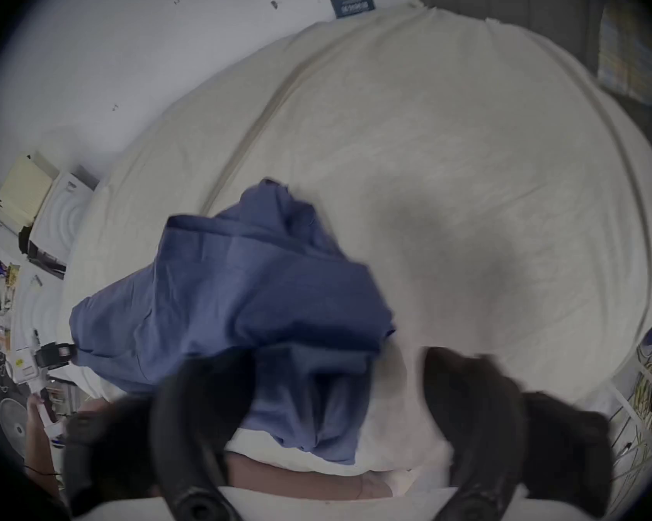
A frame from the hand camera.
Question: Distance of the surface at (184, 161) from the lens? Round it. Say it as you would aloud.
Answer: Twenty-nine centimetres

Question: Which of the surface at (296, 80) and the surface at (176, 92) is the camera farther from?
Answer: The surface at (176, 92)

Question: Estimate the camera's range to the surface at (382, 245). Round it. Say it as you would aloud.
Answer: Fourteen centimetres

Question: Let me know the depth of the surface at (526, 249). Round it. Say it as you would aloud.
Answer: Ten centimetres

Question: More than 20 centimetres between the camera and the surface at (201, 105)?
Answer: Yes

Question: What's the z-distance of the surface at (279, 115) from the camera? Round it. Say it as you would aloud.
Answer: Twenty-three centimetres

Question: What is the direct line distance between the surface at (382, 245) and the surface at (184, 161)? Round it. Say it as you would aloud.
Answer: Thirty-four centimetres

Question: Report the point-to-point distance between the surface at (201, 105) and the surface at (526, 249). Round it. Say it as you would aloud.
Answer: Sixty-seven centimetres

